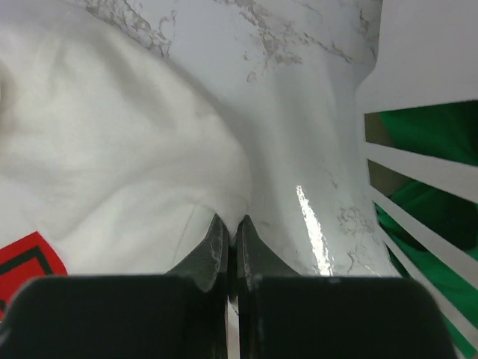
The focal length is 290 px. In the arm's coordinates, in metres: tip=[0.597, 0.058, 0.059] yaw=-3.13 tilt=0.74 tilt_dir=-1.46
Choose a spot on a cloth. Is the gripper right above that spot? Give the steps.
Cloth: pixel (120, 164)
Going straight down, the gripper lands at: (237, 211)
Error right in the image ≈ -0.074 m
Error up in the image ≈ 0.026 m
Image right, in the arm's axes = (cos(yaw), sin(yaw)) = (cos(-3.13), sin(-3.13)) = (-1.000, -0.012)
Image up, in the arm's axes = (-sin(yaw), cos(yaw)) = (0.012, -1.000)
Move = error right · image right + error up · image up = -0.074 · (-1.000, -0.012) + 0.026 · (0.012, -1.000) = (0.074, -0.025) m
Target = tip + move = (0.597, 0.058) + (0.074, -0.025) = (0.671, 0.033) m
Distance to move = √(0.074² + (-0.025)²) = 0.078 m
Lined up (within 0.02 m)? 0.078 ≥ 0.02, so no
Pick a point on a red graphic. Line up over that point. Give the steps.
Red graphic: pixel (28, 258)
Going straight down, the gripper lands at: (237, 211)
Error right in the image ≈ -0.145 m
Error up in the image ≈ -0.039 m
Image right, in the arm's axes = (cos(yaw), sin(yaw)) = (cos(-3.13), sin(-3.13)) = (-1.000, -0.012)
Image up, in the arm's axes = (-sin(yaw), cos(yaw)) = (0.012, -1.000)
Move = error right · image right + error up · image up = -0.145 · (-1.000, -0.012) + (-0.039) · (0.012, -1.000) = (0.145, 0.041) m
Target = tip + move = (0.597, 0.058) + (0.145, 0.041) = (0.742, 0.099) m
Distance to move = √(0.145² + 0.041²) = 0.151 m
Lined up before moving (within 0.02 m)? 0.151 ≥ 0.02, so no
